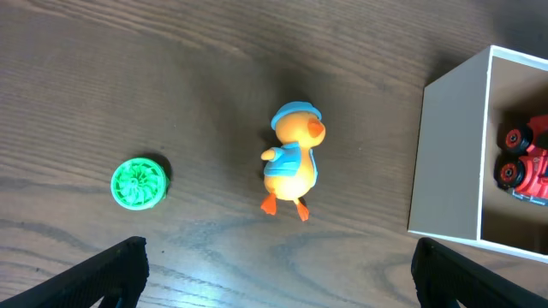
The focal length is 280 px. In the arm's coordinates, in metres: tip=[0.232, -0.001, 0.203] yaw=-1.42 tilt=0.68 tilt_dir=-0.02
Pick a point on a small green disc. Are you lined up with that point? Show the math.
Small green disc: at (139, 182)
Where the gripper would land, going straight down: (248, 225)
Error right in the image ≈ -0.109 m
Error up in the image ≈ 0.042 m
Image right, in the arm's axes = (cos(yaw), sin(yaw)) = (cos(-1.42), sin(-1.42)) = (0.150, -0.989)
Image up, in the arm's axes = (-sin(yaw), cos(yaw)) = (0.989, 0.150)
Move = error right * image right + error up * image up = -0.109 * (0.150, -0.989) + 0.042 * (0.989, 0.150) = (0.025, 0.114) m
New position = tip + move = (0.232, -0.001) + (0.025, 0.114) = (0.257, 0.113) m
Length of the move = sqrt(0.025^2 + 0.114^2) = 0.117 m
Lined up (within 0.02 m)? 0.117 >= 0.02, so no
